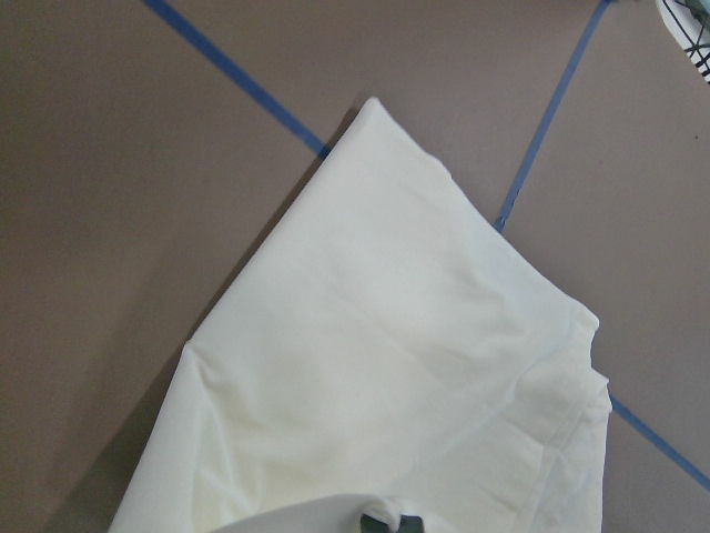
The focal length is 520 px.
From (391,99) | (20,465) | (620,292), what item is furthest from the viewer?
(620,292)

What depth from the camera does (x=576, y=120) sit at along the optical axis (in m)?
0.484

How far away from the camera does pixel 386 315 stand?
358mm

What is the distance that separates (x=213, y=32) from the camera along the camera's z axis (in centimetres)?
32.3

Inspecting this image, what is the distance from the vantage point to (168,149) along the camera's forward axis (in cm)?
30.1

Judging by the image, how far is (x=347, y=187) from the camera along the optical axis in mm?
355

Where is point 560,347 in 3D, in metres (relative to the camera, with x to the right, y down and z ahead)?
(0.172, 0.065, 0.432)

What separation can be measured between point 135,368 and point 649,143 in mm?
530

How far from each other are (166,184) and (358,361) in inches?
6.41

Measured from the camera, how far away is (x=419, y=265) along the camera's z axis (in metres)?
0.376

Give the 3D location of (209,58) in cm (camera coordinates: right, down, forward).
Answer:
(-9.1, -13.1, 31.9)

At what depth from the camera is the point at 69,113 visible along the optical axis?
27.8 centimetres

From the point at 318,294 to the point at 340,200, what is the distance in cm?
6.7

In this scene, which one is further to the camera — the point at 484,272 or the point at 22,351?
the point at 484,272

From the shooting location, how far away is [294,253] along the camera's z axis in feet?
1.086

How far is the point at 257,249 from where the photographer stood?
32.0 centimetres

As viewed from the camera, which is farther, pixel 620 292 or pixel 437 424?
pixel 620 292

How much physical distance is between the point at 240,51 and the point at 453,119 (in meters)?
0.172

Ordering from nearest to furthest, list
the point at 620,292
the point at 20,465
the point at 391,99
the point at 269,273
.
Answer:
the point at 20,465 < the point at 269,273 < the point at 391,99 < the point at 620,292

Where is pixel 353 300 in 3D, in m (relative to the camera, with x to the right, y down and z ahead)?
(-0.001, 0.021, 0.347)

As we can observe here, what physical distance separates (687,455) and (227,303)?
0.475 metres

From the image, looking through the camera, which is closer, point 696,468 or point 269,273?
point 269,273

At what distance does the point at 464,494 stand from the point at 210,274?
23.6 centimetres
